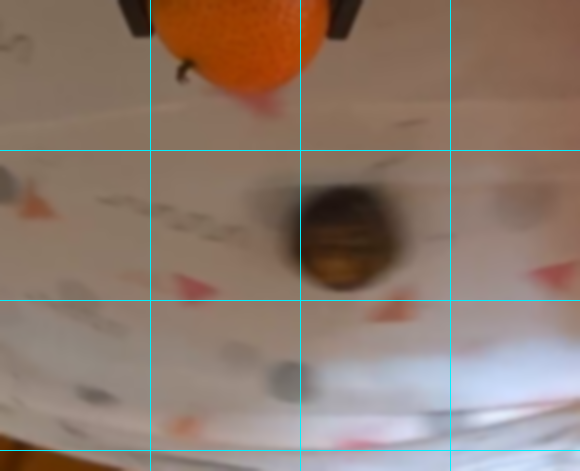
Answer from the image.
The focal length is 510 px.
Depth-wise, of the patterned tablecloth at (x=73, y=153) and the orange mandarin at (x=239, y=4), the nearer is the orange mandarin.
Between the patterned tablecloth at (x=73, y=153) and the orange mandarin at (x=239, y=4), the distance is 15.1 centimeters.
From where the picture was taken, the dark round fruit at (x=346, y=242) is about 19.5 centimeters away.
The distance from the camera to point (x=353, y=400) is 28.8 centimeters.
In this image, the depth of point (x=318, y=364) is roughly 28.6 centimeters.
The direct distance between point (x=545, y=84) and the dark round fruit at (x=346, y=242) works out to 9.7 centimeters.
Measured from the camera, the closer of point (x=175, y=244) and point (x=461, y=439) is point (x=175, y=244).
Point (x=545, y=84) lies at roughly 16.2 centimeters from the camera.
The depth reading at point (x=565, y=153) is 18.0 centimeters.
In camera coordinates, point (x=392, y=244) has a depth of 19.7 centimeters.
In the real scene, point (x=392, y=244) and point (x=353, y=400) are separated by 13.0 centimeters, point to point.
